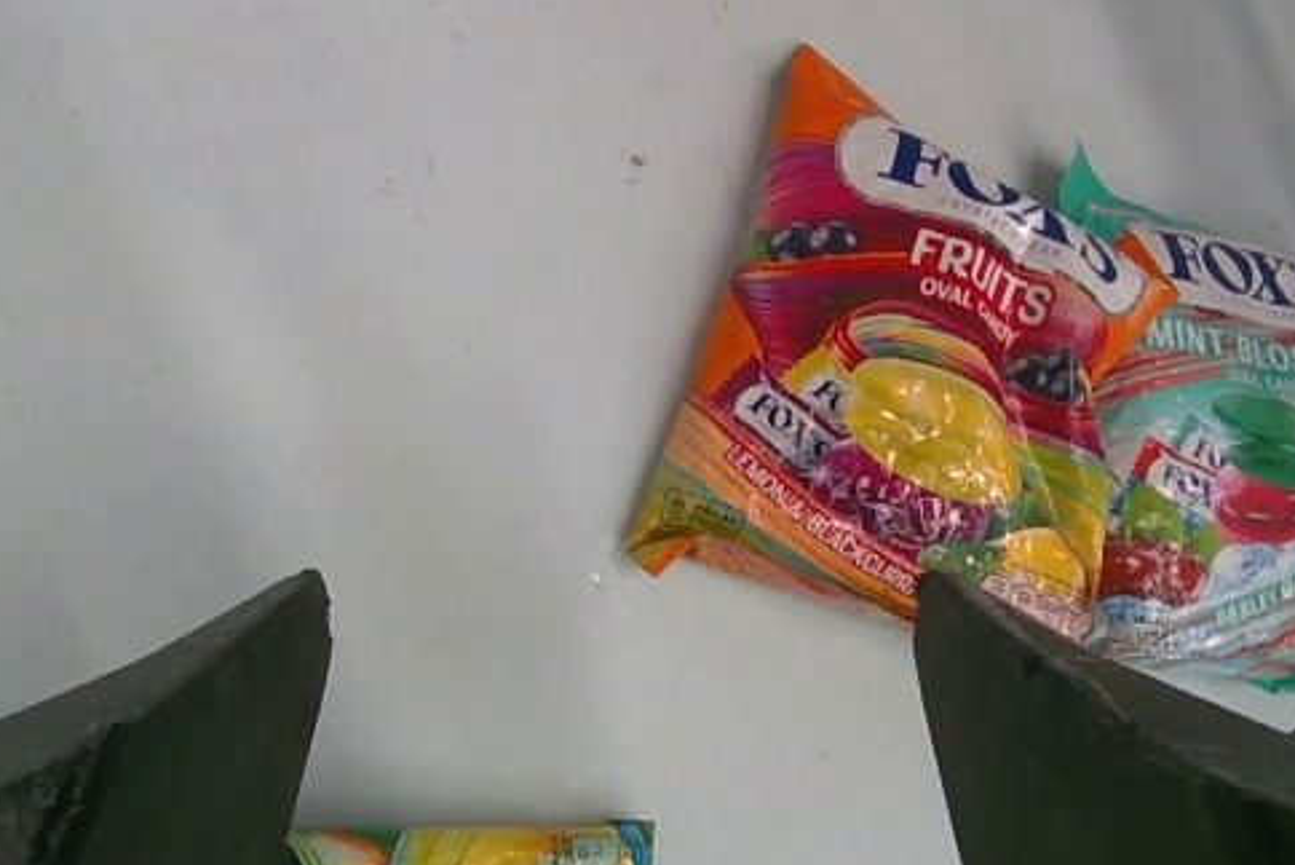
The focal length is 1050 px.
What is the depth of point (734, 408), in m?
0.266
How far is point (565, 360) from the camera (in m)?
0.269
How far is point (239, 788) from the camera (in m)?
0.116
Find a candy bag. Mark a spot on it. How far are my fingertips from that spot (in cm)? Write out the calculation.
Where the fingertips would meet: at (616, 599), depth ≈ 14.9 cm
Candy bag: at (884, 424), depth ≈ 26.7 cm
Forward = object depth − fingertip depth = 26.7 − 14.9 = 11.8 cm
Right of the fingertips ≈ 6.7 cm
Down from the fingertips ≈ -3.0 cm
Distance = √(forward² + right² + down²) = √(11.8² + 6.7² + (-3.0)²) = 13.9 cm
